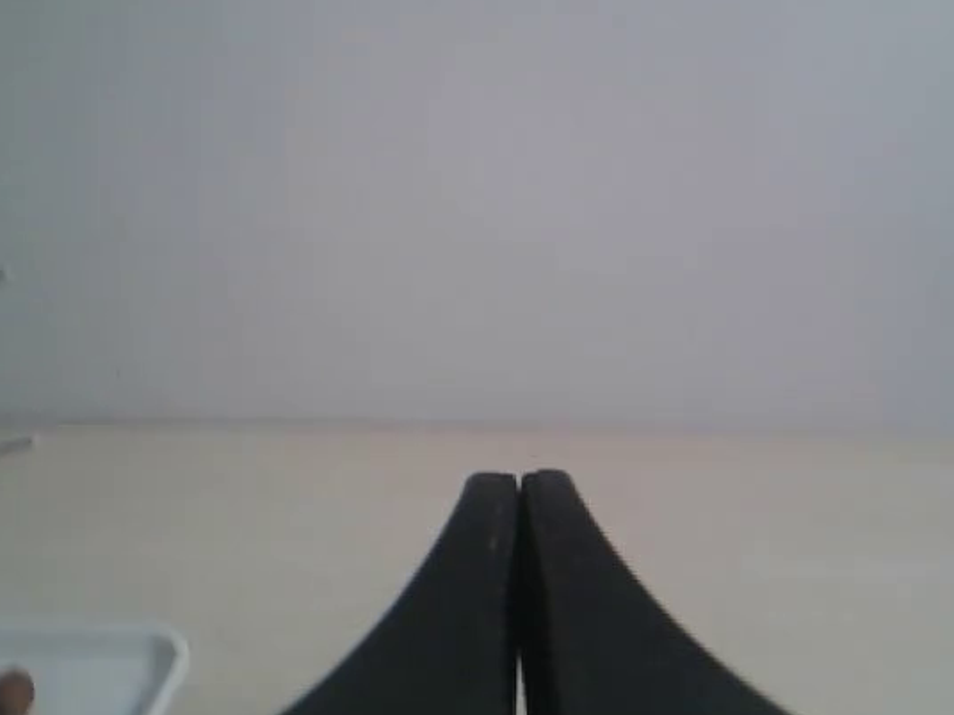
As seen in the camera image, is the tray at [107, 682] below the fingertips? Yes.
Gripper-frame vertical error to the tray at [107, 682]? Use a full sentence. To line the gripper up with the tray in its own frame, it must move 27.1 cm down.
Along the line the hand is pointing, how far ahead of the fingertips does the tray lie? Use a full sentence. Counting only the direction the gripper points, the tray is ahead of the jaw tips by 25.6 cm.
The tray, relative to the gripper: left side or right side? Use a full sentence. To reach the tray, the hand has to go left.
